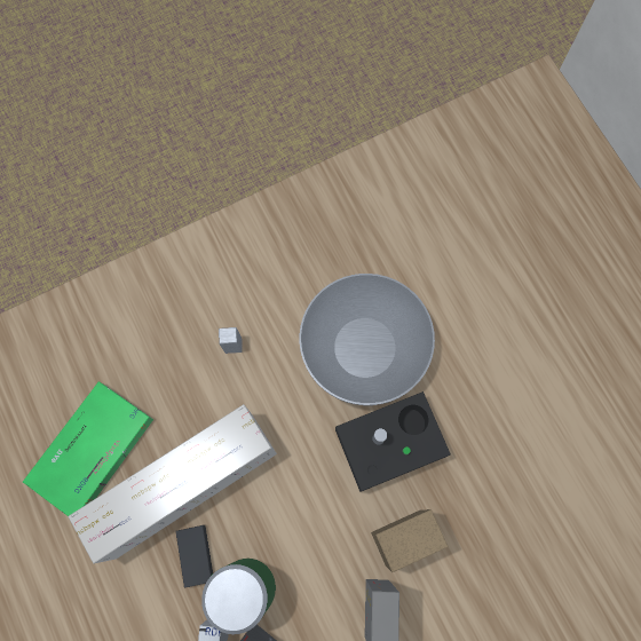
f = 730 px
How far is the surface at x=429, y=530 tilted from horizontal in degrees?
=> Around 0 degrees.
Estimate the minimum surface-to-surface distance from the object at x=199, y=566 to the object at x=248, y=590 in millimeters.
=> Around 6 mm.
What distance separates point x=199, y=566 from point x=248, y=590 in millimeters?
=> Around 124 mm.
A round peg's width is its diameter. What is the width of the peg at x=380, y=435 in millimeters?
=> Around 14 mm.
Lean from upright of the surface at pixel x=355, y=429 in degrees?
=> Around 90 degrees.
